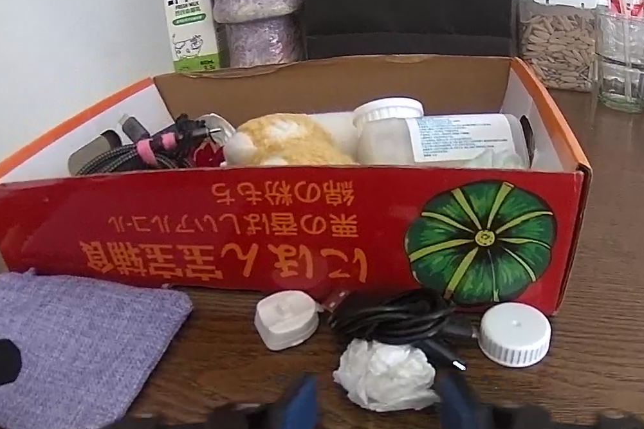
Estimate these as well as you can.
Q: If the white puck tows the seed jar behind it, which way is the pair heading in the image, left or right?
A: left
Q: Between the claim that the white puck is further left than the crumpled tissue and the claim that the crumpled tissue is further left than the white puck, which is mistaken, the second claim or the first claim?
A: the second claim
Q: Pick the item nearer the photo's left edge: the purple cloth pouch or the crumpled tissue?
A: the purple cloth pouch
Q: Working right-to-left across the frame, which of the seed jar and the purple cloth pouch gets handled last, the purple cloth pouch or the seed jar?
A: the purple cloth pouch
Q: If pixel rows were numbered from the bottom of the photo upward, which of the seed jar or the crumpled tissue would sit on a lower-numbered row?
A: the crumpled tissue
